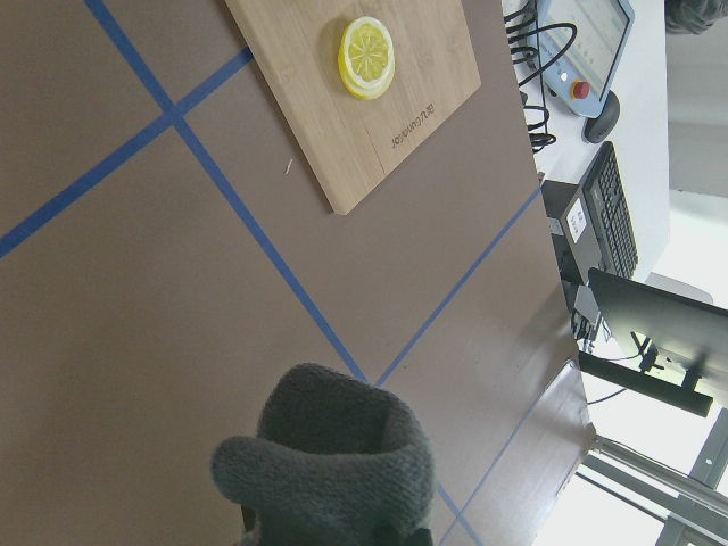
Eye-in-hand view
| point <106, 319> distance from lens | 16 inches |
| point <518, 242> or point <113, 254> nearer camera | point <113, 254> |
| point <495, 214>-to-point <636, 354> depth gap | 14 inches |
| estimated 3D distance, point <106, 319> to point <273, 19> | 10 inches |
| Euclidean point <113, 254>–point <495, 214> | 20 inches |
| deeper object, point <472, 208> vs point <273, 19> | point <472, 208> |
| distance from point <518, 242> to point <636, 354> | 19 inches |
